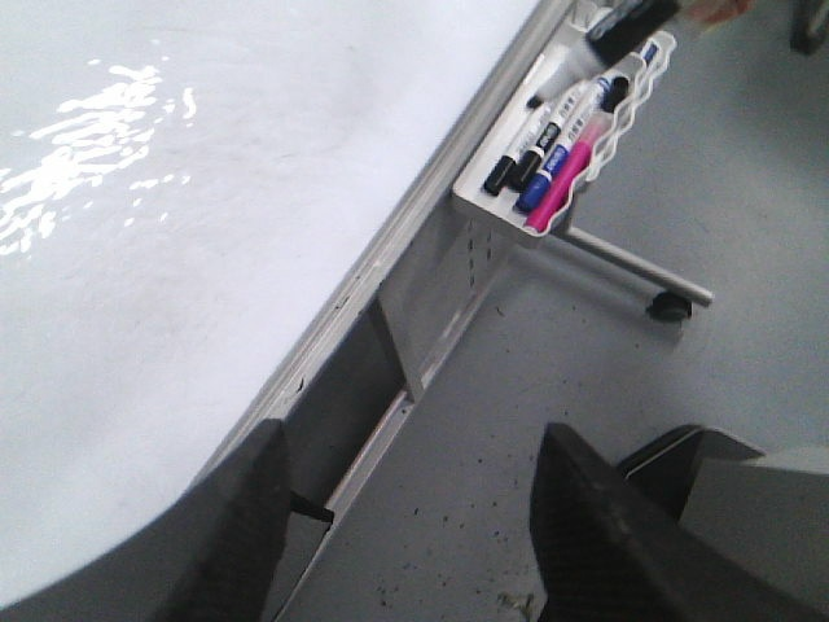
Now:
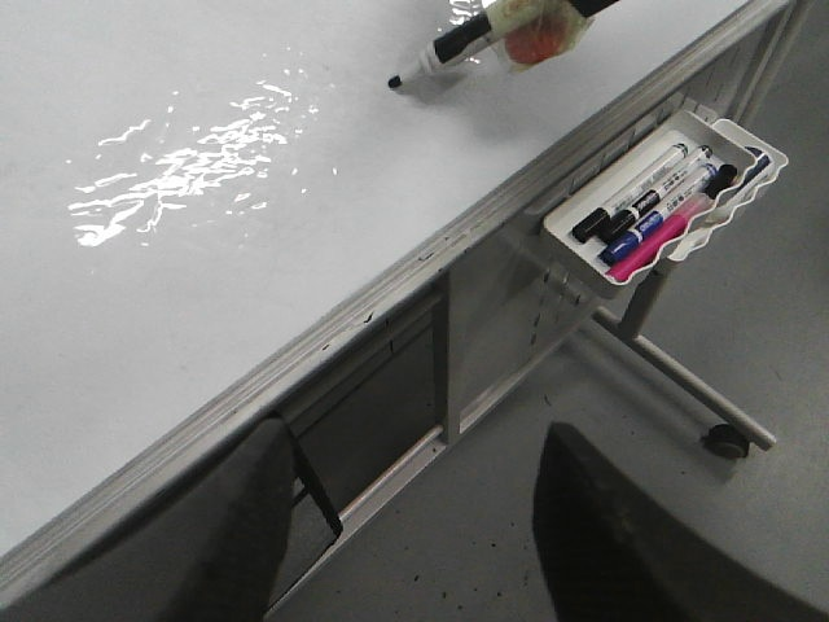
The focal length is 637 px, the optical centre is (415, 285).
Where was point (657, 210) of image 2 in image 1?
[560, 143]
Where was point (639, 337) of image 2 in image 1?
[572, 229]
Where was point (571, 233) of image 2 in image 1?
[483, 188]
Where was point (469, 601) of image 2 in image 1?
[471, 517]
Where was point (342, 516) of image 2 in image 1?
[331, 504]
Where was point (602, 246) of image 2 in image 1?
[516, 194]
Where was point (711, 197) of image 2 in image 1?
[610, 112]
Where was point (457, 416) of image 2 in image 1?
[418, 376]
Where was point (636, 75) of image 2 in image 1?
[509, 37]
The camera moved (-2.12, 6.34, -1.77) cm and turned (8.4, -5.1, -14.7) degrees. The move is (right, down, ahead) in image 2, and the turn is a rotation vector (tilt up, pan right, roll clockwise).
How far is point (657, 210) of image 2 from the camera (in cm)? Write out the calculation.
Same point in image 1: (560, 143)
Lens distortion: small
Corrected for the turn = (560, 143) rotated by (-8.4, 5.1, 14.7) degrees = (637, 284)
Shift in y = 284 - 210 = 74 px
Pixels from centre = 284 - 285 = -1 px
Depth = (focal length * move down - pixels from centre * move ahead) / shift = (637 * 6.34 - (-1) * (-1.77)) / 74 = (4038.58 - 1.77) / 74 = 4036.81 / 74 = 54.6 cm
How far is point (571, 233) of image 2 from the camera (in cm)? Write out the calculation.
Same point in image 1: (483, 188)
Lens distortion: small
Corrected for the turn = (483, 188) rotated by (-8.4, 5.1, 14.7) degrees = (550, 308)
Shift in y = 308 - 233 = 75 px
Pixels from centre = 308 - 285 = 23 px
Depth = (focal length * move down - pixels from centre * move ahead) / shift = (637 * 6.34 - 23 * (-1.77)) / 75 = (4038.58 - (-40.71)) / 75 = 4079.29 / 75 = 54.4 cm
